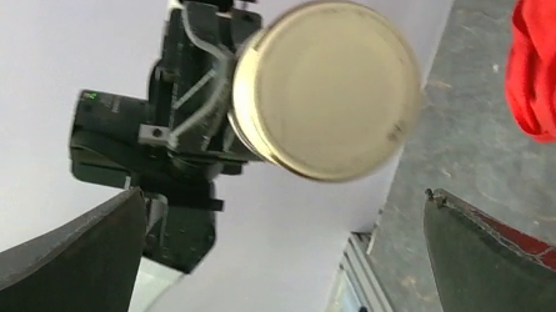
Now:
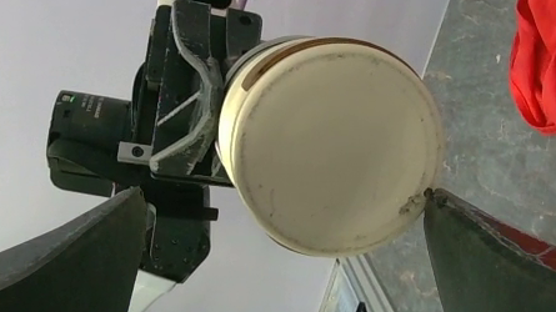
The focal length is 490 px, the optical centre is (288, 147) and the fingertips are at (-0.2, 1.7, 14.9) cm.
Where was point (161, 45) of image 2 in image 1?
[174, 41]
